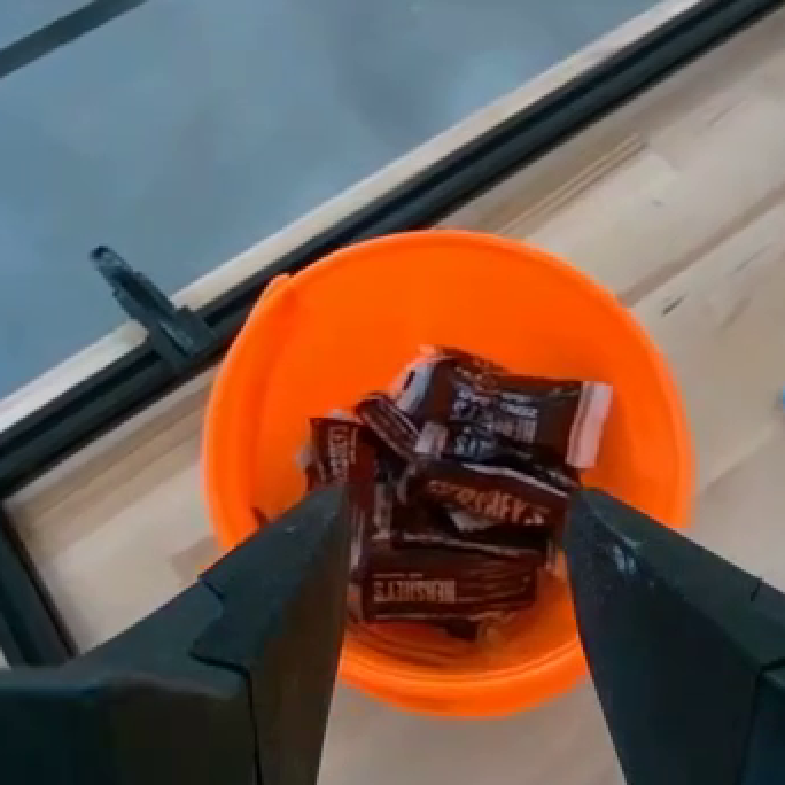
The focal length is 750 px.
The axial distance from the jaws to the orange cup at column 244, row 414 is 14 centimetres.
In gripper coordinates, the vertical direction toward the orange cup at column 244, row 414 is down.
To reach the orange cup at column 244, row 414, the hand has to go left.
